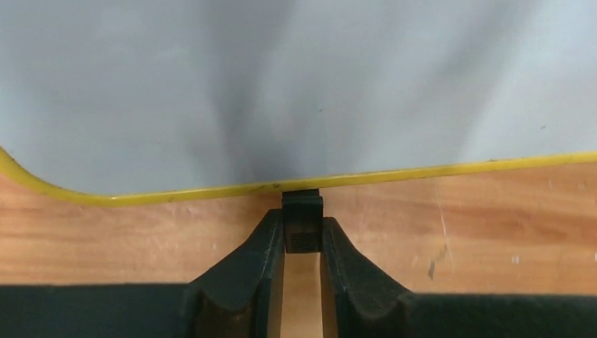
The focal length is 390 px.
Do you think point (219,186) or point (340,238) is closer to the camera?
Looks like point (340,238).
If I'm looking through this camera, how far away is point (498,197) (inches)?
Depth: 6.6 in.
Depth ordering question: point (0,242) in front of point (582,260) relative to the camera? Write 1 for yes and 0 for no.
1
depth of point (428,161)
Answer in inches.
About 5.9 in.
